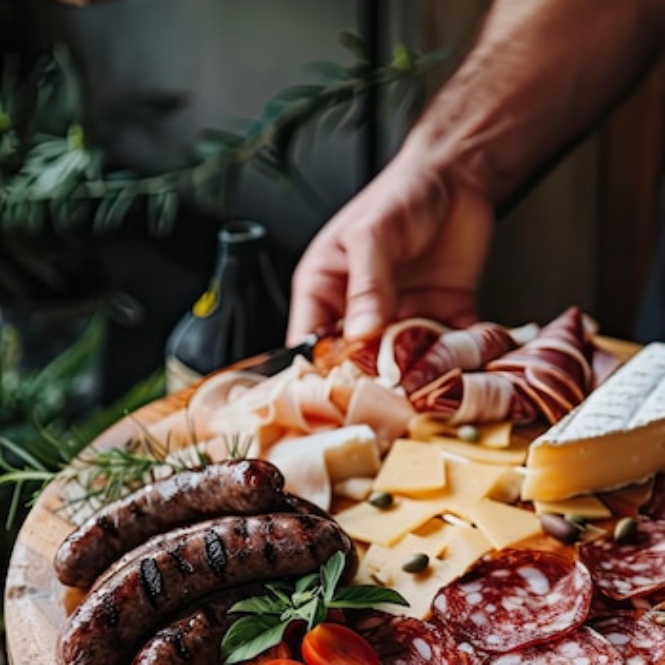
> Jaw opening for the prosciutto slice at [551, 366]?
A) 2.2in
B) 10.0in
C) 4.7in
A
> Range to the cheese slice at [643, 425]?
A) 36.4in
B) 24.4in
A
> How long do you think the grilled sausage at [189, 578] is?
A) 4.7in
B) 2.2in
A
